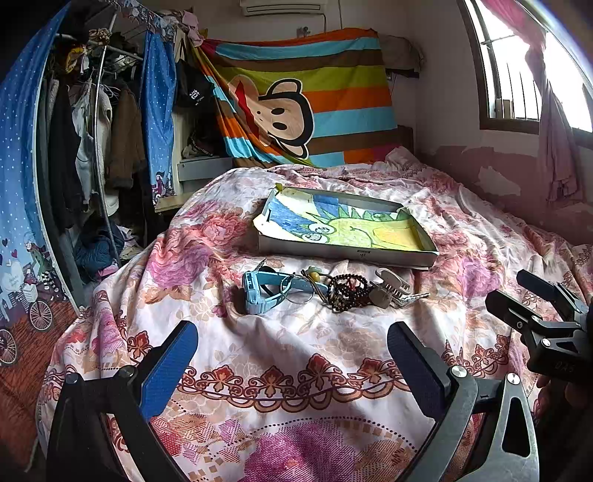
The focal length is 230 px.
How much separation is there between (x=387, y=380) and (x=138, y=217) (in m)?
1.396

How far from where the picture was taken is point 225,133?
1215mm

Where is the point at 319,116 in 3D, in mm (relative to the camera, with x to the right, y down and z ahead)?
(210, -1115, 1541)

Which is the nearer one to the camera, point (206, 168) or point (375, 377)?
point (375, 377)

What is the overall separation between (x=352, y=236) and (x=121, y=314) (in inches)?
17.00

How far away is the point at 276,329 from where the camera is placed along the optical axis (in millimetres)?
230

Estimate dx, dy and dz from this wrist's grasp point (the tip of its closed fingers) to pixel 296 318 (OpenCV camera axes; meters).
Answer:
(0.005, 0.038, 0.143)

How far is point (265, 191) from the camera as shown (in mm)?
612

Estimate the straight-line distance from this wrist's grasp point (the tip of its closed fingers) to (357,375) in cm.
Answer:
9.0

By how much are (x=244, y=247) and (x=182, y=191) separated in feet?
4.257

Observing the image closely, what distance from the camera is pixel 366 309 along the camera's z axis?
0.291 m

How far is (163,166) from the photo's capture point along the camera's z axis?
3.287ft

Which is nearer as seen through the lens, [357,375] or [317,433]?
[317,433]

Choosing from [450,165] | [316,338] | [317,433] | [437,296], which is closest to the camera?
[317,433]

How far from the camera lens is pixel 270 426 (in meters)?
0.144

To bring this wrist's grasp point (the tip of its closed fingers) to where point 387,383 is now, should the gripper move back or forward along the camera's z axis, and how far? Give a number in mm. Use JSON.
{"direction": "forward", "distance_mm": 22}

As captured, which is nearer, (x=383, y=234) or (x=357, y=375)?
(x=357, y=375)

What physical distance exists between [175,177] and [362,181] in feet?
4.007

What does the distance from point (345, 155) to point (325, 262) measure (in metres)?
1.590

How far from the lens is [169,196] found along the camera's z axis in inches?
46.03

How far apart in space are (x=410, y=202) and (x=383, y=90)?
1.360 meters

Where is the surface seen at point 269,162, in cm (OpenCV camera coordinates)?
(-15.9, -64.9, 145.4)

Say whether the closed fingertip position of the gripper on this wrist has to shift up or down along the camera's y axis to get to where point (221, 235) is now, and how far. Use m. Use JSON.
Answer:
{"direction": "up", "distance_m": 0.082}

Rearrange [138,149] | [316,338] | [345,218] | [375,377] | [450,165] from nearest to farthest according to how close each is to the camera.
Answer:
[375,377] < [316,338] < [345,218] < [138,149] < [450,165]

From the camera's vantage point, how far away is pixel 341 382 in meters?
0.153

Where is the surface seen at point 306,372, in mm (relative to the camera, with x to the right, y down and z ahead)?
(11, 97, 177)

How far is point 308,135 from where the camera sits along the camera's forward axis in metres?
1.597
